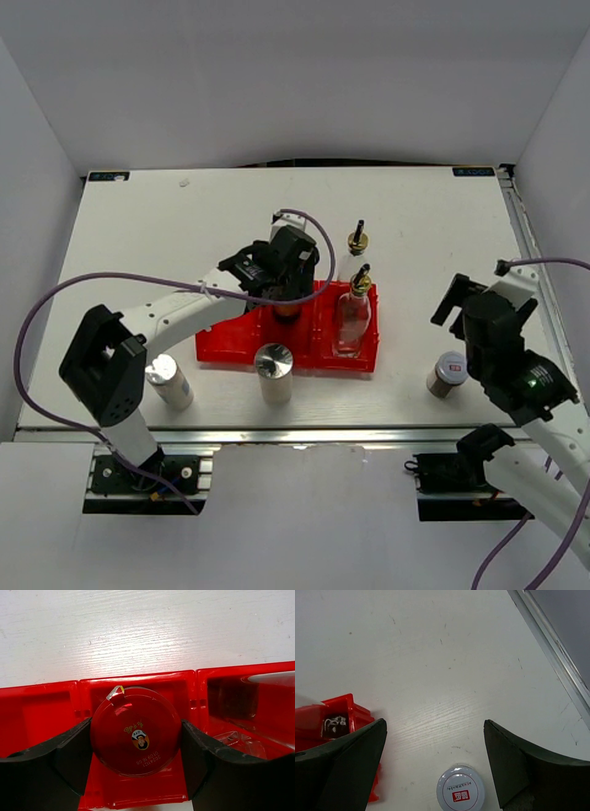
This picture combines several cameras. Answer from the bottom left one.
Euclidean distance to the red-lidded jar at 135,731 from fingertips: 2.4 cm
